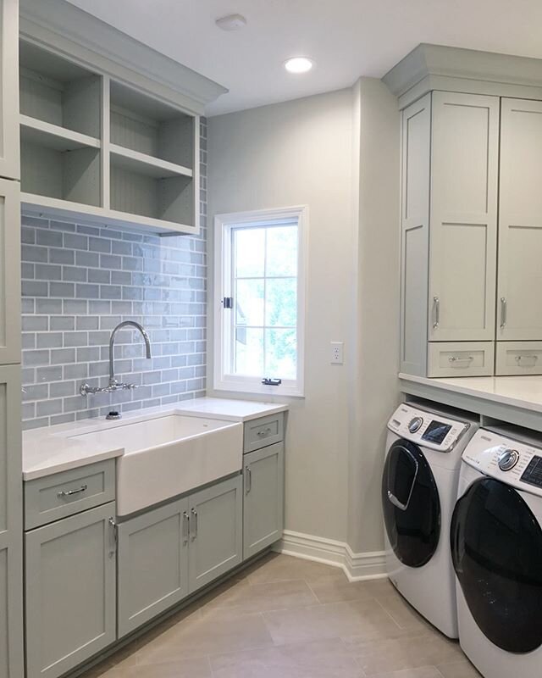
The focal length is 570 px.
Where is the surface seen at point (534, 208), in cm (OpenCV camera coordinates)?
(132, -65, 283)

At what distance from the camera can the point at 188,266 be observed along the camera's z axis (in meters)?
3.44

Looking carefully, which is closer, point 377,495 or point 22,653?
point 22,653

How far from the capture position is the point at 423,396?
282cm

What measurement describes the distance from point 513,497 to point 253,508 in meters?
1.52

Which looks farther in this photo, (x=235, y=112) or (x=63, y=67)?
(x=235, y=112)

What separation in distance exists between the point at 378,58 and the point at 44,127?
158 centimetres

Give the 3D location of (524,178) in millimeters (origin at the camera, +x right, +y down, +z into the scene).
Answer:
(1262, -798, 2811)

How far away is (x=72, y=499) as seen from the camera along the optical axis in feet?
6.66

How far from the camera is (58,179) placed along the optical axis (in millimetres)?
2555

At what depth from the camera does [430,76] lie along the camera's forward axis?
268 cm

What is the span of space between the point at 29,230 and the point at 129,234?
63 cm

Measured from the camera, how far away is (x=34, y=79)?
2.44m

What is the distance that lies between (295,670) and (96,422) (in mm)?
1401

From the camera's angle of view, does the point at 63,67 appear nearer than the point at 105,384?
Yes

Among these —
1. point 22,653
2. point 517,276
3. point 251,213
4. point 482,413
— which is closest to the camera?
point 22,653

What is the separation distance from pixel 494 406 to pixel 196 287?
194cm

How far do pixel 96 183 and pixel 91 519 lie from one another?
1.39 meters

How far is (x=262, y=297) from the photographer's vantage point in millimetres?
3479

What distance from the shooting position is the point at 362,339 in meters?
3.00

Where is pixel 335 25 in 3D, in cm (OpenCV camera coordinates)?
(28, -133, 240)

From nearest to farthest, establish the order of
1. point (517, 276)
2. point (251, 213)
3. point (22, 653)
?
1. point (22, 653)
2. point (517, 276)
3. point (251, 213)

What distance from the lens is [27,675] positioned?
1881 mm
